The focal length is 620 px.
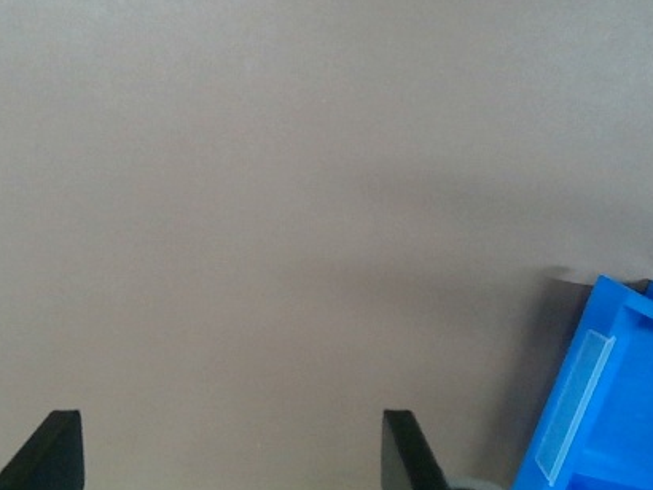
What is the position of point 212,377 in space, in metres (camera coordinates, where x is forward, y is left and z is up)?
(0.642, 0.120, -0.139)

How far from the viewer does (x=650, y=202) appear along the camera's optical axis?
60.6 centimetres

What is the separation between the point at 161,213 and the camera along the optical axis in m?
0.59

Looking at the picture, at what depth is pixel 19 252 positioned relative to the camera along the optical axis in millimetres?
601

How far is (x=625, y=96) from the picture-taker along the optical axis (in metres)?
0.58

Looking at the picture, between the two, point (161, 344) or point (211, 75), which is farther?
point (161, 344)

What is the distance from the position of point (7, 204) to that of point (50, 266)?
0.07 metres

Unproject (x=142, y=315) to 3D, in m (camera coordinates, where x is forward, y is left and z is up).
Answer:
(0.622, 0.190, -0.073)

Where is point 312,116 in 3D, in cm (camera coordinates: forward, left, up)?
(57.5, 1.4, 12.0)

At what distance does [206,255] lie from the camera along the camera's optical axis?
607 millimetres

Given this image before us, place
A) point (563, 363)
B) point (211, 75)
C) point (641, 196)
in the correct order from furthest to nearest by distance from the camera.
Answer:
point (563, 363) > point (641, 196) > point (211, 75)

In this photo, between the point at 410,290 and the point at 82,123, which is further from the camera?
the point at 410,290

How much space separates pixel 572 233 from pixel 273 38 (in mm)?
338

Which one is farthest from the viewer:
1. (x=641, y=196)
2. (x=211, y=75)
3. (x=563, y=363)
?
(x=563, y=363)

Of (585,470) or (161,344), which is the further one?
(585,470)

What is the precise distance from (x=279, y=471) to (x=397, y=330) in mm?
206

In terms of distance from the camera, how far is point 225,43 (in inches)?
21.85

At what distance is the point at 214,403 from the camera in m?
0.65

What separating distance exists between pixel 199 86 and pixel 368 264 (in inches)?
9.29

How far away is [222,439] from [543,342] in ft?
1.14

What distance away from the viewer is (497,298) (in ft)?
2.06

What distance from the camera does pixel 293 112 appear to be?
22.57 inches

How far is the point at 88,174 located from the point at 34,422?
11.29 inches
